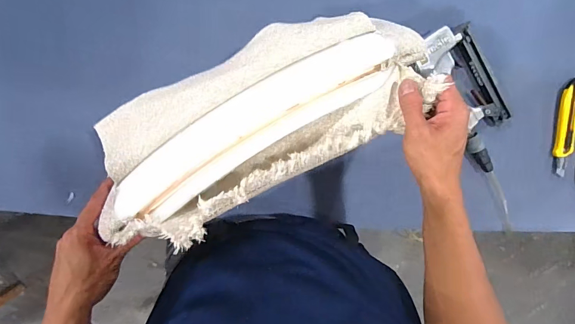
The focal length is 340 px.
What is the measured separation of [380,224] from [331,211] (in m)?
0.087

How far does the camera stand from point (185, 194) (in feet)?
1.269

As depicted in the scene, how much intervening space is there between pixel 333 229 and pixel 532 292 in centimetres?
141.0

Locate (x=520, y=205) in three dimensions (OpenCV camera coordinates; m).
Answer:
(0.432, 0.080, 0.637)

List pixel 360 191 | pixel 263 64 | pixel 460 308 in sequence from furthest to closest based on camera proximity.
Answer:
pixel 360 191 > pixel 263 64 > pixel 460 308

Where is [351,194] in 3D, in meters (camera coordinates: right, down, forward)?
(0.111, 0.056, 0.596)

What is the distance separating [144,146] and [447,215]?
0.345 m

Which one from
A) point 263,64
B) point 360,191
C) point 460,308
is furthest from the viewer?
point 360,191

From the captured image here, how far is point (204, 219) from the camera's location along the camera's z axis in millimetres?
353

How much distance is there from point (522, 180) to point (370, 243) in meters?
0.308

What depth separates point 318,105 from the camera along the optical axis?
0.395 metres

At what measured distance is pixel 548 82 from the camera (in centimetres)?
61.0

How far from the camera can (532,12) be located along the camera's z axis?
595 millimetres

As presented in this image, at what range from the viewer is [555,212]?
638mm

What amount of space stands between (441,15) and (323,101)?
33.1 centimetres

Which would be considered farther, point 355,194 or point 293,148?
point 355,194

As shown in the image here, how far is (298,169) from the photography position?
14.79 inches

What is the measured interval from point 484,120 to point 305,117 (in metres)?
0.364

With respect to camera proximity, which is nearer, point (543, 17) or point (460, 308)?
point (460, 308)

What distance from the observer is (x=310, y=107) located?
0.395 meters

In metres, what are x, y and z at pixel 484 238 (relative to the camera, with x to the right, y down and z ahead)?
(0.822, 0.321, 1.435)

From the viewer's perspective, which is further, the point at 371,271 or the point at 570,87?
the point at 570,87

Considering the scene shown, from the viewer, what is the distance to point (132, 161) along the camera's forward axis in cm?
40.7
